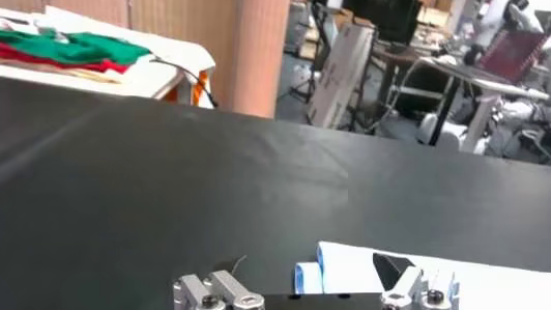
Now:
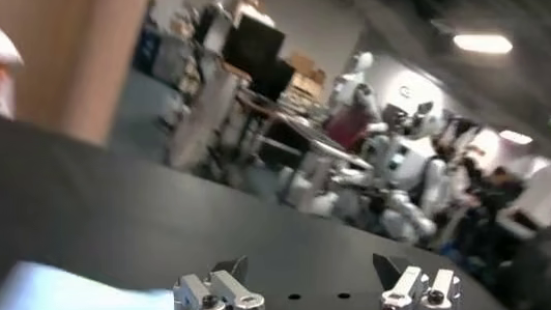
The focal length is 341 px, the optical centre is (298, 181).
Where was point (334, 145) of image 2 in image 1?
[496, 80]
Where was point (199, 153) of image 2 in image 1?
[341, 115]
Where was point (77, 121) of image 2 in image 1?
[244, 107]
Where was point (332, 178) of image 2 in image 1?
[494, 117]
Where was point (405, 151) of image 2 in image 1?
out of view
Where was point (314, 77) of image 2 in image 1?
[437, 5]
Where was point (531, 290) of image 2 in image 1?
out of view
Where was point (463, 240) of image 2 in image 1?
out of view
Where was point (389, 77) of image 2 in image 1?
out of view
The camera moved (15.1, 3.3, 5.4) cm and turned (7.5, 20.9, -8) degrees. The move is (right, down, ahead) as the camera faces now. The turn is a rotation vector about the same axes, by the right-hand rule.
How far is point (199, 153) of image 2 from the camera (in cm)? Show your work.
Same point in image 1: (341, 115)
Lens distortion: small
Corrected for the turn = (341, 115) rotated by (-7.5, -20.9, 8) degrees = (221, 158)
Disparity in x = 221 - 199 = 22 px
Pixels from centre = 221 - 298 = -77 px
Depth = (focal length * move right - pixels from centre * move ahead) / disparity = (341 * 15.1 - (-77) * 5.4) / 22 = (5149.1 - (-415.8)) / 22 = 5564.9 / 22 = 252.9 cm
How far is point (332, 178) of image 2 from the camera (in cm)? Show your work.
Same point in image 1: (494, 117)
Lens distortion: small
Corrected for the turn = (494, 117) rotated by (-7.5, -20.9, 8) degrees = (354, 184)
Disparity in x = 354 - 332 = 22 px
Pixels from centre = 354 - 298 = 56 px
Depth = (focal length * move right - pixels from centre * move ahead) / disparity = (341 * 15.1 - 56 * 5.4) / 22 = (5149.1 - 302.4) / 22 = 4846.7 / 22 = 220.3 cm
